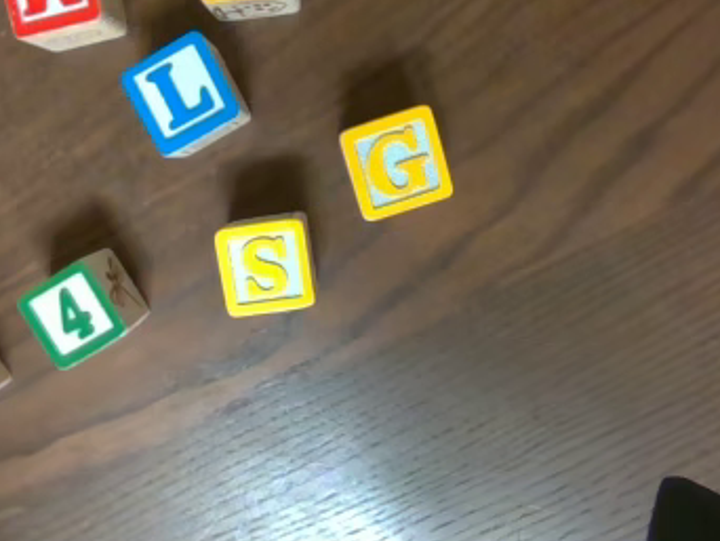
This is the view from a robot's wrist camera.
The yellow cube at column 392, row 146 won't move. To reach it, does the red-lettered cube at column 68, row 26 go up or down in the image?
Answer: down
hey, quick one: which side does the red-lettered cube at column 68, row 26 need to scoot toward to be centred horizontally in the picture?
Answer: right
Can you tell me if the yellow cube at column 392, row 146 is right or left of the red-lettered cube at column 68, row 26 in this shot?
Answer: right
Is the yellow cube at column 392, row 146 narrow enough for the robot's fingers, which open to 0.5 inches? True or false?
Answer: false
